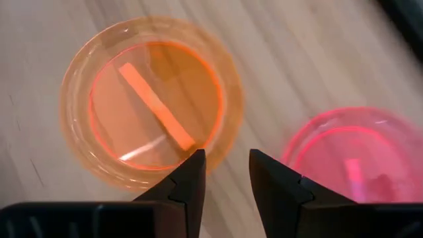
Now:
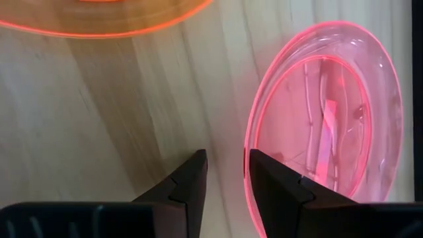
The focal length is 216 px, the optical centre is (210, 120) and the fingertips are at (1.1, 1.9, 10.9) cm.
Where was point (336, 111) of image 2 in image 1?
[361, 164]
